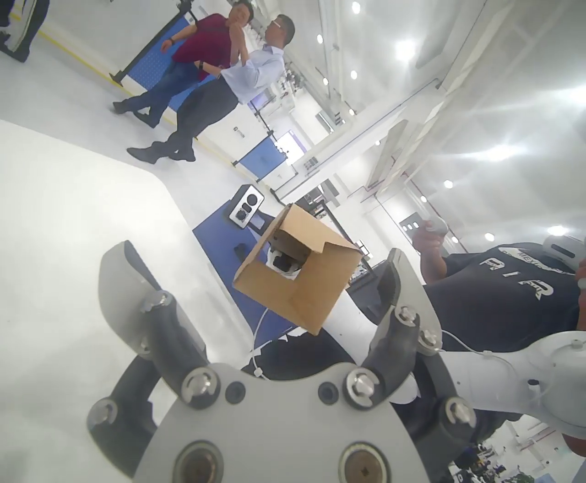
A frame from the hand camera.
how far away is the surface at <91, 103> from the surface at <154, 307>
I need it in feet. No need to be exact. Write numbers in words.
Nine feet
How far from the camera would you say the surface at <368, 8> is in feet? No need to be exact. Write numbers in words.
Twelve feet
How far apart, point to point, are the surface at <502, 150> and the surface at <89, 48> in feet? No need to be exact. Write numbers in words.
Twenty-three feet
i need the depth for the surface at <89, 48>
I need it in feet. No need to be exact. Write numbers in words.
Seven feet
Is it the case that the surface at <502, 150> lies farther from the camera than the surface at <393, 216>? (yes/no)
No
Tell which is farther away: the surface at <116, 55> or the surface at <91, 103>.
The surface at <116, 55>
Quick sanity check: the surface at <154, 307> more than 0.4 feet out from the camera? (yes/no)
No
